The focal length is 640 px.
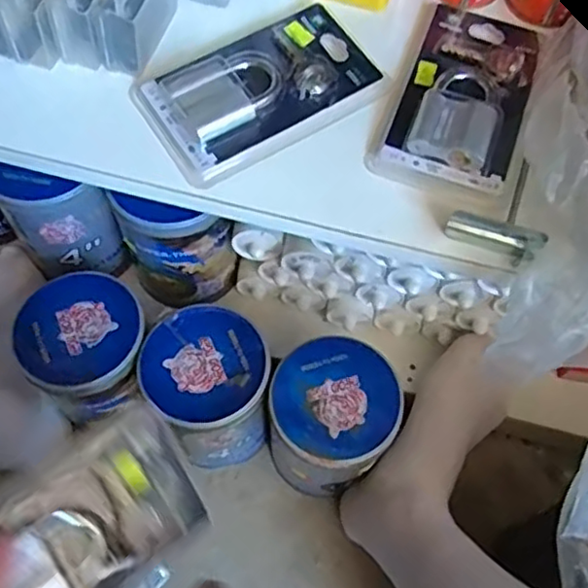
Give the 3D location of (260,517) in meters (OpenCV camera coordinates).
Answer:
(-0.034, 0.232, 0.664)

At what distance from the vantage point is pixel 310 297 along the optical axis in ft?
2.19

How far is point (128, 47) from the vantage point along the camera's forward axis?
41.9cm

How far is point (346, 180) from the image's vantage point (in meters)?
0.41

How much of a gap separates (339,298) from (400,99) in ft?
0.85

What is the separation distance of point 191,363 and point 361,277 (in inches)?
6.78

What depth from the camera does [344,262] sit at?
597mm

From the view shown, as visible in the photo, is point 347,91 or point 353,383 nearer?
point 347,91

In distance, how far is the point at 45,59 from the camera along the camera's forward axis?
1.449 ft

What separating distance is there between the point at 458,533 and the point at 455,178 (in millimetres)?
289

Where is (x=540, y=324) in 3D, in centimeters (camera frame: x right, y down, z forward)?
(13.0, 1.6, 33.4)

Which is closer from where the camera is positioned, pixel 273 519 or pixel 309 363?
pixel 309 363

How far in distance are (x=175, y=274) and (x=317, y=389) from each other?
185 mm

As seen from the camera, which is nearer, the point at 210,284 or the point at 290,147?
the point at 290,147

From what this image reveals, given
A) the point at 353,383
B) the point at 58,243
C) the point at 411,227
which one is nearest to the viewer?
the point at 411,227

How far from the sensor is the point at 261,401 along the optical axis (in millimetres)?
554

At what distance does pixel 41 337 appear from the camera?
0.57m

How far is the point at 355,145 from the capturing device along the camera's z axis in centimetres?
42.2

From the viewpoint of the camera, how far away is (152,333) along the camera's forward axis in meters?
0.57

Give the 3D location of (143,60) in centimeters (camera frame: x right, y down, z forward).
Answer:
(-10.2, -15.7, 43.8)

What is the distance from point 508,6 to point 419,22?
0.240 ft

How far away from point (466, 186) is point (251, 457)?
397 millimetres

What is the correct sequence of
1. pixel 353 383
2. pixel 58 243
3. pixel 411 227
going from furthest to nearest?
1. pixel 58 243
2. pixel 353 383
3. pixel 411 227
